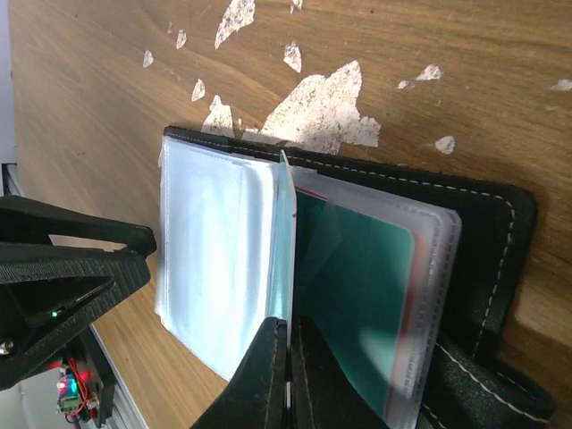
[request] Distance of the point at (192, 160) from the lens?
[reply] around 149 mm
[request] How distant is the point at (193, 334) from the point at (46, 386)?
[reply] around 516 mm
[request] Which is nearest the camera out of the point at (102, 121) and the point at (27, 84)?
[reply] the point at (102, 121)
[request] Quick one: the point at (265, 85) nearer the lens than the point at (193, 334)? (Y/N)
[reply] Y
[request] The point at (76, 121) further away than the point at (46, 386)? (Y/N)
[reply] N
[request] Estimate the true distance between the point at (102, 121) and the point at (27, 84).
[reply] around 216 mm
